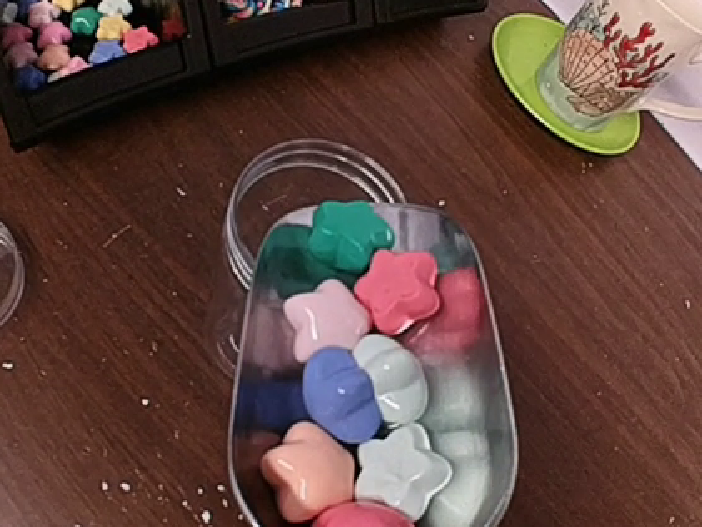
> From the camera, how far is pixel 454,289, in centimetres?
14.1 centimetres.
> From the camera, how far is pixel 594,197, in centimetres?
40.7 centimetres.
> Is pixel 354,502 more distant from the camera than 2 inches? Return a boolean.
True
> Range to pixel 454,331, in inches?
5.3 inches.
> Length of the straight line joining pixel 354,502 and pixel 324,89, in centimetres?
30.6 centimetres.
